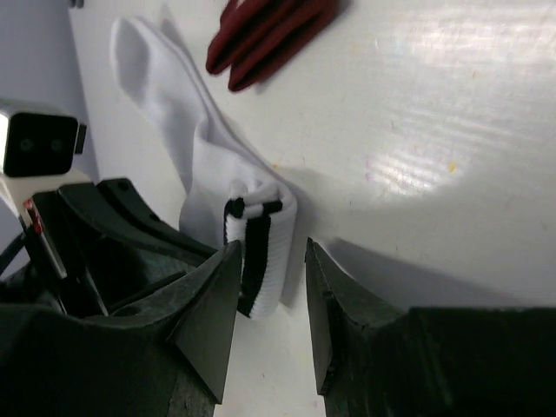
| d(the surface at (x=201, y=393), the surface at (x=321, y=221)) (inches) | 3.4 |
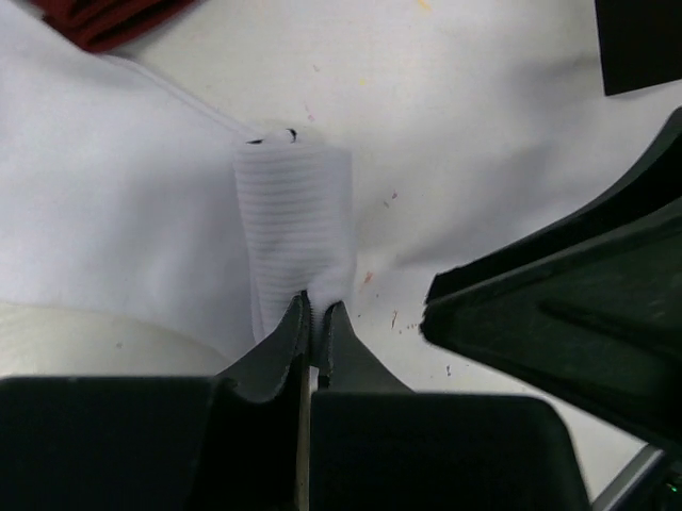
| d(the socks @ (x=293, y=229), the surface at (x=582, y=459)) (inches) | 12.2 |
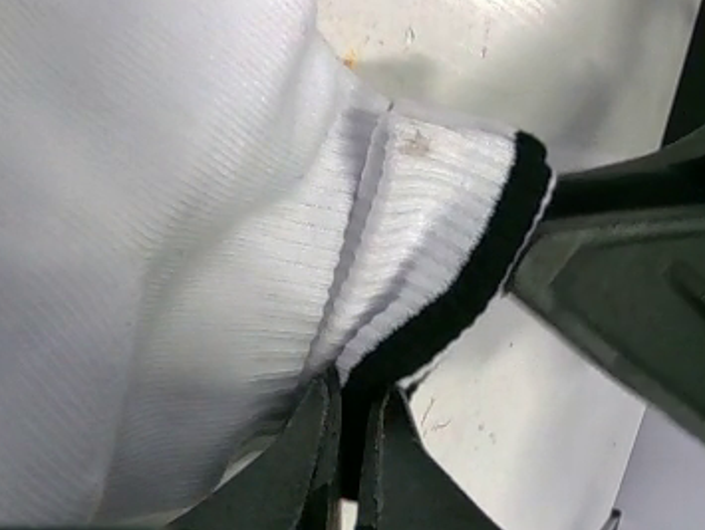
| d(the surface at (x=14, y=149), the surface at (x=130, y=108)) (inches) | 0.7 |
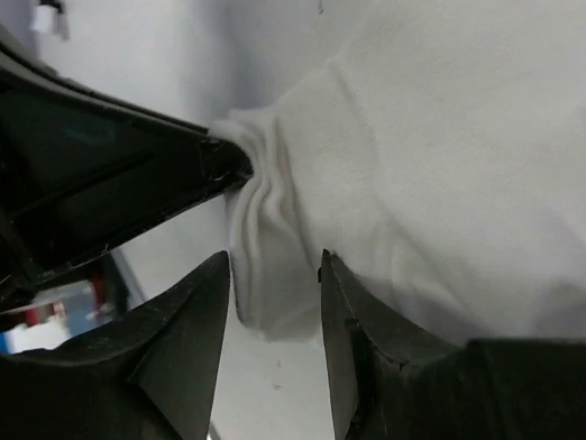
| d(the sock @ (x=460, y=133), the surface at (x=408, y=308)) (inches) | 2.1 |
